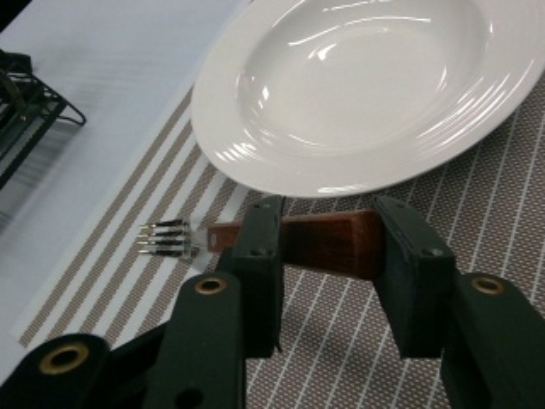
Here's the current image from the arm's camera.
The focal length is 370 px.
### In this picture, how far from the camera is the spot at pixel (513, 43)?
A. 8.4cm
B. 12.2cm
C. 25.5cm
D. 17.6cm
D

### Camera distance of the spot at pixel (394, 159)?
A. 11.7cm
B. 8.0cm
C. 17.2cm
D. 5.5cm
C

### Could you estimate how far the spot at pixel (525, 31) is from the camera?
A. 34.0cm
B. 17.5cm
B

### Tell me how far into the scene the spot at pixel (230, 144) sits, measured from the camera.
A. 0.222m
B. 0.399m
A

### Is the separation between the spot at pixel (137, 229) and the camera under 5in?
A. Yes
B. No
B

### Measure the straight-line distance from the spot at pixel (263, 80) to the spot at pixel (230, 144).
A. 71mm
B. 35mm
A

